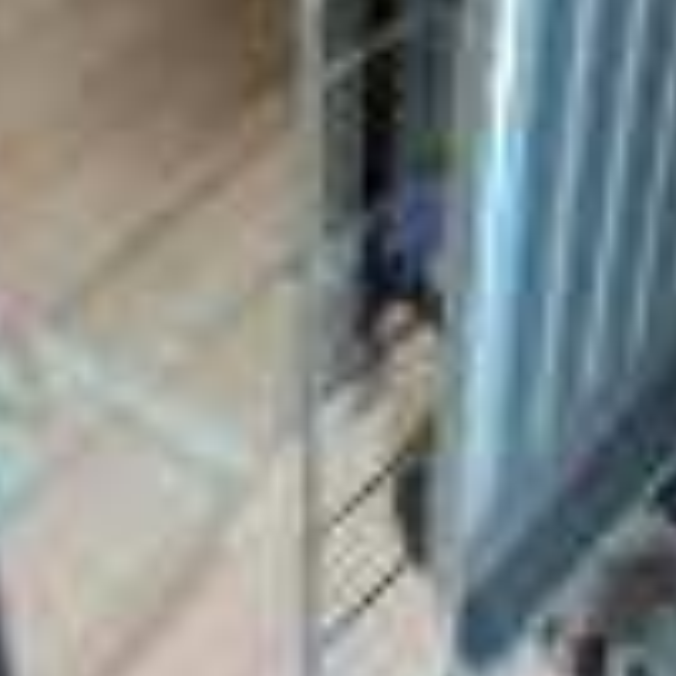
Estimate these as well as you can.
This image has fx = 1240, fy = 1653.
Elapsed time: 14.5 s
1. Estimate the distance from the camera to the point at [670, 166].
Looks like 0.295 m.
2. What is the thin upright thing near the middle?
It is a thin bar with slanted rungs, like part of a wire rack.
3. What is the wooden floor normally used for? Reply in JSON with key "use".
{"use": "walking and standing on"}
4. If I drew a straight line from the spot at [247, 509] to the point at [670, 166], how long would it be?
They're about 0.163 m apart.
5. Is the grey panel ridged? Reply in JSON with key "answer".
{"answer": "yes"}
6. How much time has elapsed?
14.5 seconds
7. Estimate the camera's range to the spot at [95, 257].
Around 0.302 m.
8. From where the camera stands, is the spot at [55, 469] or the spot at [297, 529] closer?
Closer: the spot at [55, 469]
